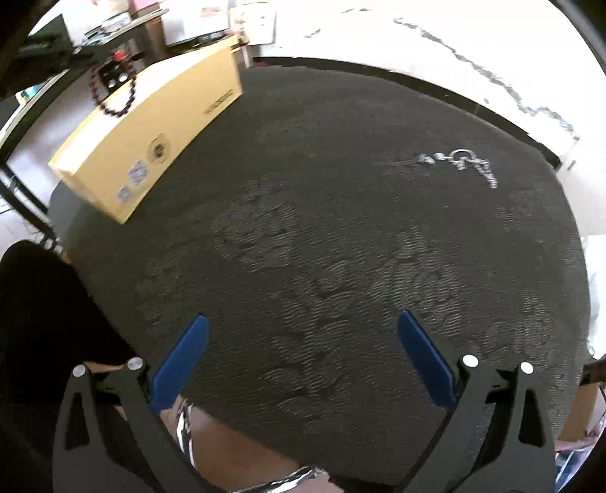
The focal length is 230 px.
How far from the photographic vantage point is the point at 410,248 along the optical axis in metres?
0.196

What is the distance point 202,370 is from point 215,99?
14.31 inches

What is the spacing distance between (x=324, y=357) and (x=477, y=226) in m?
0.206

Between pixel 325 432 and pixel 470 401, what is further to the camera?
pixel 325 432

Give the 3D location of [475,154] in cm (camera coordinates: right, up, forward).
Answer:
(25.4, 13.9, 25.3)

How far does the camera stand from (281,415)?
0.463ft

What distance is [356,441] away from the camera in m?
0.127

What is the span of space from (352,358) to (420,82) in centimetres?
163.7

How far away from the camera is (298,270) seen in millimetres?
194

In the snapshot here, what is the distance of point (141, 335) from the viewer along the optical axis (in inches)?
6.73

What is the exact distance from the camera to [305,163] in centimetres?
24.9

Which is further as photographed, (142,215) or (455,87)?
(455,87)

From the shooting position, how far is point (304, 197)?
8.98 inches

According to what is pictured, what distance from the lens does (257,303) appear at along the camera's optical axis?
183 millimetres

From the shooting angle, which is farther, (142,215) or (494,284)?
(142,215)

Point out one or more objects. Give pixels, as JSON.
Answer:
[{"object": "silver chain", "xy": [459, 161]}]

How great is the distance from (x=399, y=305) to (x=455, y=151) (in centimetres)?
24.1

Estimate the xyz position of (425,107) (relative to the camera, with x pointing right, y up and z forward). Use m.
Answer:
(0.211, 0.244, 0.307)
